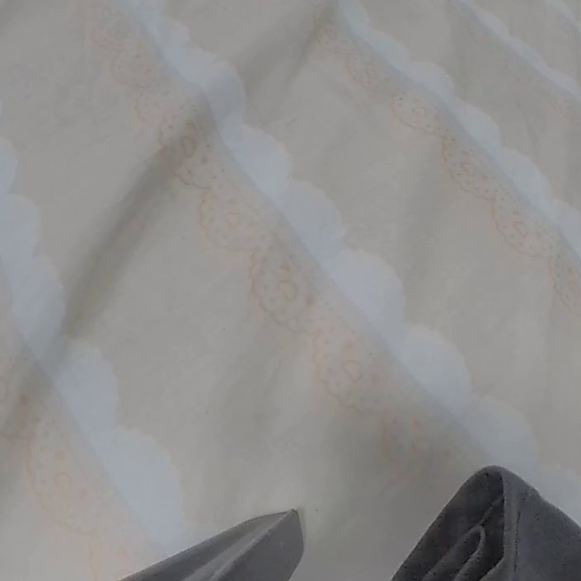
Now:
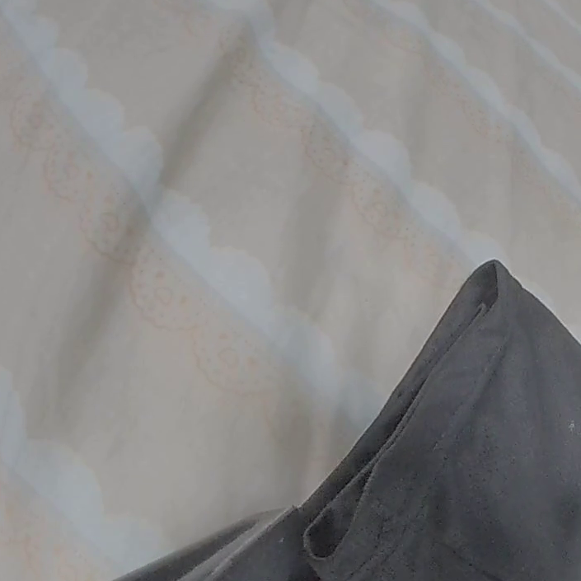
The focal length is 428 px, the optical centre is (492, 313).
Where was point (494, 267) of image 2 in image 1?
[500, 475]
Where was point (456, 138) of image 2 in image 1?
[477, 255]
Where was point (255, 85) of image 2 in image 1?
[205, 187]
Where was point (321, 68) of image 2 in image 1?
[298, 160]
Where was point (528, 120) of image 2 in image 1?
out of view
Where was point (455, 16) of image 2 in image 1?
[494, 79]
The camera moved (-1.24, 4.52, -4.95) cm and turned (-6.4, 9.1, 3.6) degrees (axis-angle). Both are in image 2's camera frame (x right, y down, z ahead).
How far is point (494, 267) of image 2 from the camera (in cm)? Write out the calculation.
Match in image 1: (500, 475)
Lens distortion: small
Corrected for the turn = (500, 475) rotated by (6.4, -9.1, -3.6) degrees = (441, 425)
Parallax in y = 425 − 267 = 158 px
Pixels from centre = 425 − 313 = 112 px
Depth = (focal length × move down − pixels from centre × move ahead) / parallax = (428 × 4.52 − 112 × (-4.95)) / 158 = (1934.56 − (-554.4)) / 158 = 2488.96 / 158 = 15.8 cm
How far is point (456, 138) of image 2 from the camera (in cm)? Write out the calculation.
Match in image 1: (477, 255)
Lens distortion: too large to triangulate
Estimated depth ≈ 18.4 cm
